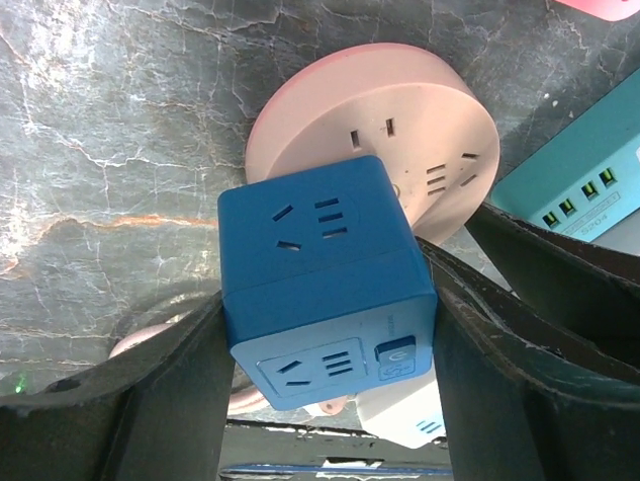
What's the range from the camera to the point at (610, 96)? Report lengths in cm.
20.2 cm
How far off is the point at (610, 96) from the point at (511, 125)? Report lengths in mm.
50 mm
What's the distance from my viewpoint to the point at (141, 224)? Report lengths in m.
0.201 m
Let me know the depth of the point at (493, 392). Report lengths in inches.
3.4 in
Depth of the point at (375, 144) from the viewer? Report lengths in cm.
15.2 cm
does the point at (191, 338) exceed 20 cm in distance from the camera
No
